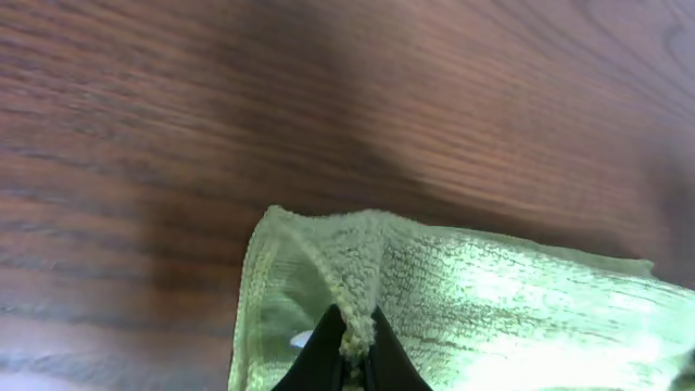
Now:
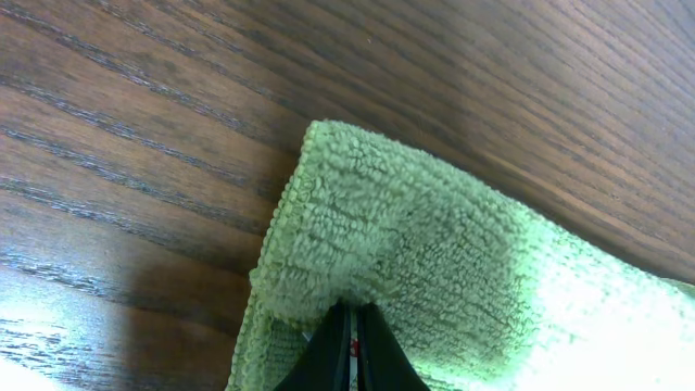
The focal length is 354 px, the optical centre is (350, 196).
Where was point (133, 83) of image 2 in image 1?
[118, 180]
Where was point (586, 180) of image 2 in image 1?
[470, 172]
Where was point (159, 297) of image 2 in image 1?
[164, 322]
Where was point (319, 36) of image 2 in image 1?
[244, 116]
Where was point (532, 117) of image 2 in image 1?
[417, 136]
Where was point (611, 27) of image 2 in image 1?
[468, 54]
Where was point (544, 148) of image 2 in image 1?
[431, 156]
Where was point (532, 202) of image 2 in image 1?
[429, 198]
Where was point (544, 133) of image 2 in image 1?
[429, 145]
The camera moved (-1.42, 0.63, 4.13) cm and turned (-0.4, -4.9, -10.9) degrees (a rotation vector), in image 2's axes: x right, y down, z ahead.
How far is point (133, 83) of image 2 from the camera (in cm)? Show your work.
Same point in image 1: (118, 180)
Lens distortion: small
With the camera's turn undone = (118, 180) rotated by (0.4, 4.9, 10.9) degrees = (166, 140)
Disparity in y = 140 − 83 = 57 px
Pixels from centre = 140 − 196 = -56 px
Depth = (focal length × move down − pixels from centre × move ahead) / disparity = (354 × 0.63 − (-56) × 4.13) / 57 = (223.02 − (-231.28)) / 57 = 454.3 / 57 = 8.0 cm
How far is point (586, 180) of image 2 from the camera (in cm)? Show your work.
Same point in image 1: (470, 172)
Lens distortion: small
With the camera's turn undone = (470, 172) rotated by (0.4, 4.9, 10.9) degrees = (507, 196)
Disparity in x = 507 − 586 = -79 px
Pixels from centre = 507 − 350 = 157 px
Depth = (focal length × move right − pixels from centre × move ahead) / disparity = (354 × (-1.42) − 157 × 4.13) / (-79) = (-502.68 − 648.41) / (-79) = -1151.09 / (-79) = 14.6 cm
